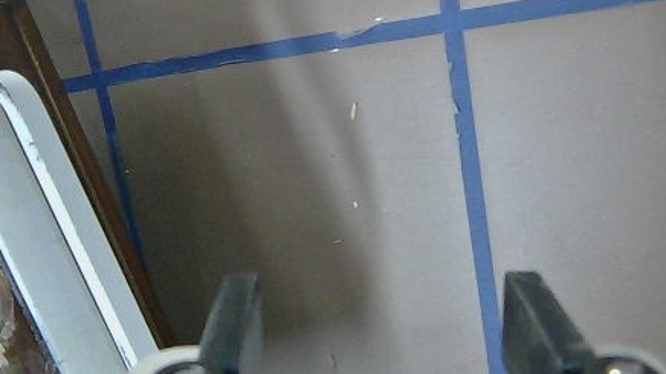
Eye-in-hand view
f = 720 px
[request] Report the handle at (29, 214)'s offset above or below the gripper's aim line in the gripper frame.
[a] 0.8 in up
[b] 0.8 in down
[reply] b
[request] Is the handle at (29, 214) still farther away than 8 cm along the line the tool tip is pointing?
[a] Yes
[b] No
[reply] a
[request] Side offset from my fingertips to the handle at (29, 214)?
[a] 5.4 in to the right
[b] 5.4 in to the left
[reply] b
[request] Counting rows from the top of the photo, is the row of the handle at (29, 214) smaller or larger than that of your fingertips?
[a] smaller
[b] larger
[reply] a
